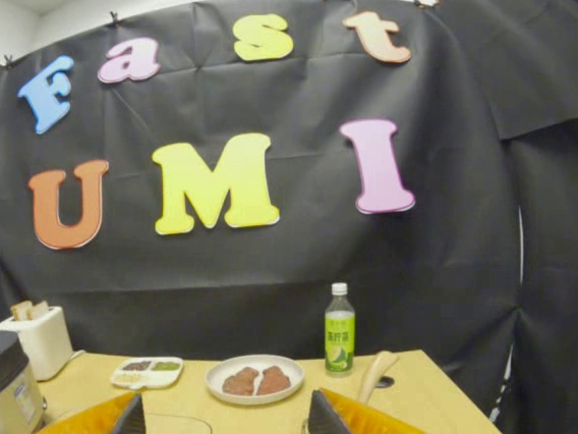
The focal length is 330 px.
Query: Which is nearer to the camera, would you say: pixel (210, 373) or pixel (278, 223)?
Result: pixel (210, 373)
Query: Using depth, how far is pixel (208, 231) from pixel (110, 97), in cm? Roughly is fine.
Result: 64 cm
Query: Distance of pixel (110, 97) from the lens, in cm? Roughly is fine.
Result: 94 cm
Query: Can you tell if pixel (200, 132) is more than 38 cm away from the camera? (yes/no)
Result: yes
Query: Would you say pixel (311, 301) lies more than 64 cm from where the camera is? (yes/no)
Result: yes
